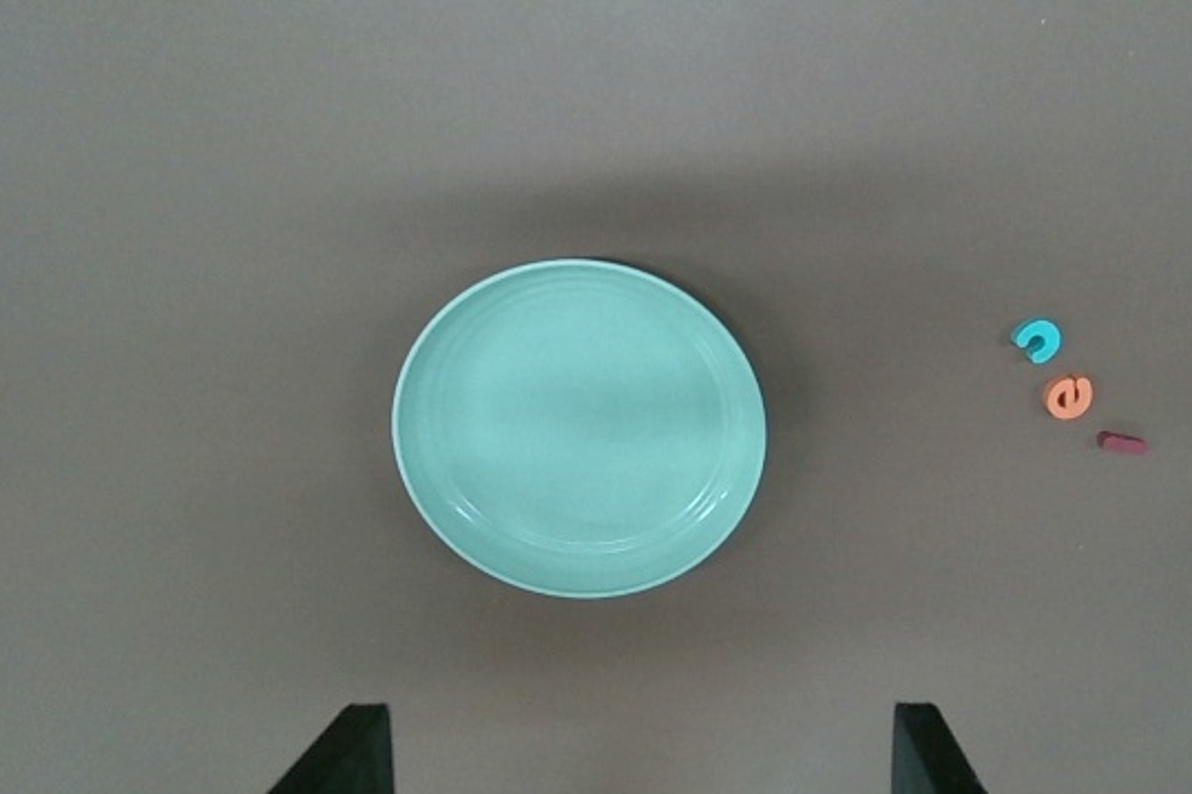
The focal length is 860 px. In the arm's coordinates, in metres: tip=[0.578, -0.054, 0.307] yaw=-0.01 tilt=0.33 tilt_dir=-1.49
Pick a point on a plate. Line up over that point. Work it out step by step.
Plate: at (582, 412)
Going straight down, the gripper lands at: (658, 289)
Gap right in the picture ≈ -0.044 m
Gap up in the picture ≈ -0.072 m
Picture right, in the arm's axes = (cos(yaw), sin(yaw)) = (cos(-0.01), sin(-0.01)) = (1.000, -0.010)
Picture up, in the arm's axes = (-sin(yaw), cos(yaw)) = (0.010, 1.000)
Move = gap right * picture right + gap up * picture up = -0.044 * (1.000, -0.010) + (-0.072) * (0.010, 1.000) = (-0.045, -0.072) m
Target = tip + move = (0.578, -0.054) + (-0.045, -0.072) = (0.533, -0.126) m
Distance to move = sqrt((-0.045)^2 + (-0.072)^2) = 0.085 m
Lined up before the move (within 0.02 m)? 0.085 >= 0.02, so no
